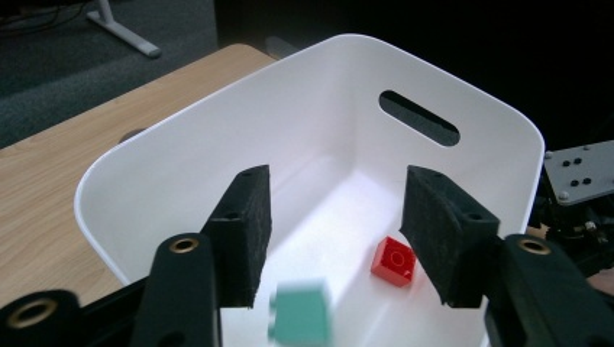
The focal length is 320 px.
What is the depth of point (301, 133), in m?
0.314
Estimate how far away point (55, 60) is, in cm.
136.3
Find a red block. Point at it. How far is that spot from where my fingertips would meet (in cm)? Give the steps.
Where the fingertips would meet: at (334, 194), depth ≈ 11.4 cm
Red block: at (394, 260), depth ≈ 27.6 cm
Forward = object depth - fingertip depth = 27.6 - 11.4 = 16.2 cm
Right of the fingertips ≈ 6.7 cm
Down from the fingertips ≈ 6.9 cm
Total distance = √(forward² + right² + down²) = √(16.2² + 6.7² + 6.9²) = 18.8 cm
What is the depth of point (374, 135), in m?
0.328
